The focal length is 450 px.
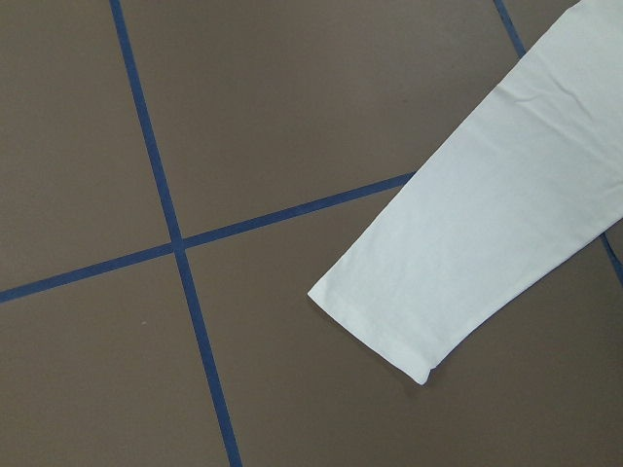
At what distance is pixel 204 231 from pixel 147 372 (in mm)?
134

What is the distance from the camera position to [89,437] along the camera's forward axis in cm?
38.1

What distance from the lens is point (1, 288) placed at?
0.404 metres

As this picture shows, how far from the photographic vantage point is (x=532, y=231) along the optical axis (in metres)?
0.440

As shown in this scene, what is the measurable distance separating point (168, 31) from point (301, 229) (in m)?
0.250

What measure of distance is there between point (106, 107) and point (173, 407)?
0.292 meters

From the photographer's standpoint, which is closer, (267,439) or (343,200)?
(267,439)

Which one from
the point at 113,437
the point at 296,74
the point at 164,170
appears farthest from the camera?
the point at 296,74

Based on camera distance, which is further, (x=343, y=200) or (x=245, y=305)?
(x=343, y=200)

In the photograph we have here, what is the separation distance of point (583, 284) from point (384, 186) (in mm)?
213

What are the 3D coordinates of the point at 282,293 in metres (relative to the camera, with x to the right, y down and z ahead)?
(-0.027, 0.053, 0.416)

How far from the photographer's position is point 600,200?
0.451 metres

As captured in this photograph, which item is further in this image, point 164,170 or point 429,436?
point 164,170

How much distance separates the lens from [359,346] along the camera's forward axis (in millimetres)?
410

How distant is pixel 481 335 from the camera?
418 mm

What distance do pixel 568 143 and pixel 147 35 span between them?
0.447 metres

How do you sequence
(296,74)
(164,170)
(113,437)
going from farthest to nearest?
1. (296,74)
2. (164,170)
3. (113,437)

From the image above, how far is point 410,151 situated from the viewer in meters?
0.454

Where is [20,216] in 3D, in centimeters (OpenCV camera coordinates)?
(-27.0, -1.8, 41.8)

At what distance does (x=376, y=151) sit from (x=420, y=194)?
6.1 centimetres

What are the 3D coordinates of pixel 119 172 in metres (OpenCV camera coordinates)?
(-0.184, -0.061, 0.432)

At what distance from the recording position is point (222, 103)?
45.3cm

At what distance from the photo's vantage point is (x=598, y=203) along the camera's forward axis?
45.0 centimetres
